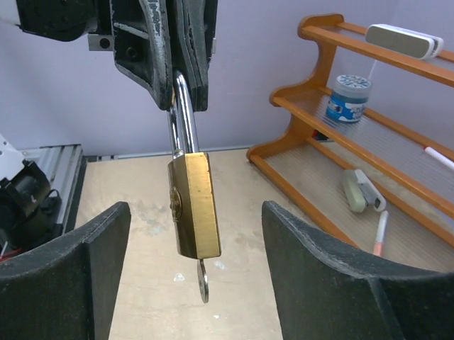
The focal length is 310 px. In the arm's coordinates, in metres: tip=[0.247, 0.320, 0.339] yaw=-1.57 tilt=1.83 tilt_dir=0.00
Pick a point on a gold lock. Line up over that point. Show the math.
Gold lock: at (189, 173)
Where the gripper would land: (195, 206)
Gap right in the image ≈ -0.001 m
Gap up in the image ≈ -0.022 m (measured in the arm's xy plane; from this camera angle, the point appears above the landing spot)
Image right, in the arm's axes = (cos(yaw), sin(yaw)) = (cos(-1.57), sin(-1.57)) = (0.001, -1.000)
Image up, in the arm's axes = (-sin(yaw), cos(yaw)) = (1.000, 0.001)
Move = gap right · image right + gap up · image up = -0.001 · (0.001, -1.000) + (-0.022) · (1.000, 0.001) = (-0.022, 0.001) m
New position = tip + move = (0.247, 0.320) + (-0.022, 0.001) = (0.225, 0.321) m
Distance to move = √((-0.022)² + 0.001²) = 0.022 m
Lined up before moving (within 0.02 m)? 0.022 ≥ 0.02, so no
